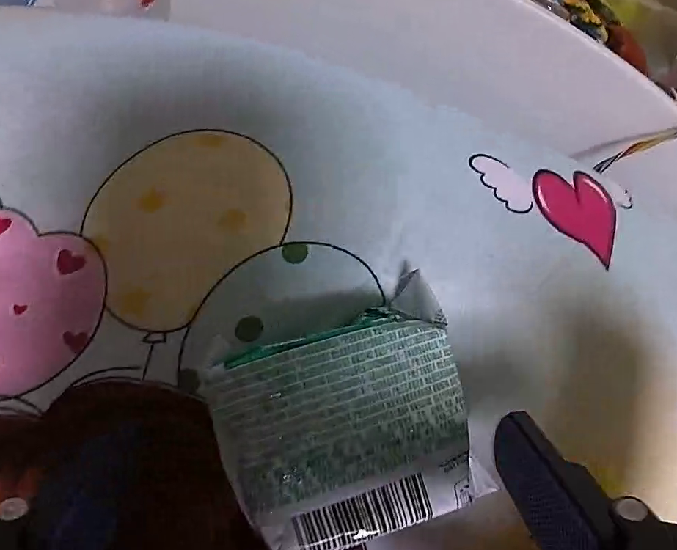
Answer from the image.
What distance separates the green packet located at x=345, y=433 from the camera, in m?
I'd estimate 0.096 meters.

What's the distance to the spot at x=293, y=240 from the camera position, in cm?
Estimated at 12.9 centimeters.

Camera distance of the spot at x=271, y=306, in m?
Estimated at 0.122 meters.

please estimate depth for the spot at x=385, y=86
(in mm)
The spot at x=385, y=86 sits about 160 millimeters away.

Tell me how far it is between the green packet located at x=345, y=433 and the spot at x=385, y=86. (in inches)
Looks like 4.9 inches.

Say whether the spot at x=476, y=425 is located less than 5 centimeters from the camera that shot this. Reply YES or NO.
NO

